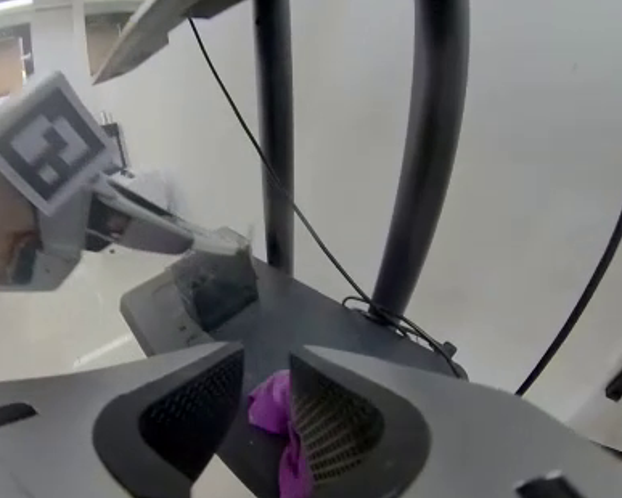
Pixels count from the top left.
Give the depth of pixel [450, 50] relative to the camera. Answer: 151 mm
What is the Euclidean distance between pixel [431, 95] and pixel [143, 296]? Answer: 474 mm
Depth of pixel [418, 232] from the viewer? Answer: 245 mm
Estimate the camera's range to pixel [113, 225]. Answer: 155 mm
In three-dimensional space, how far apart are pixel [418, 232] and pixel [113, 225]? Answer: 282 mm
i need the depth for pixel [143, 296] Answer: 351 mm
